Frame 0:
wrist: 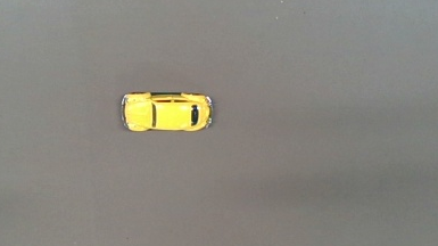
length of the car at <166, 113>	4 inches.
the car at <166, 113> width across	2 inches.
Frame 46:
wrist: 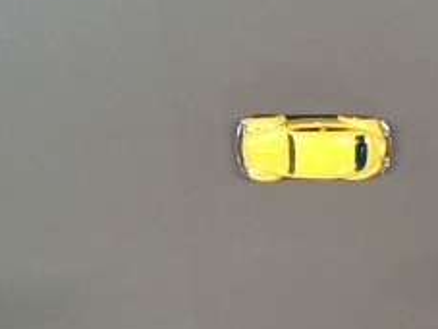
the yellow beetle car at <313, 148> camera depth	21 inches.
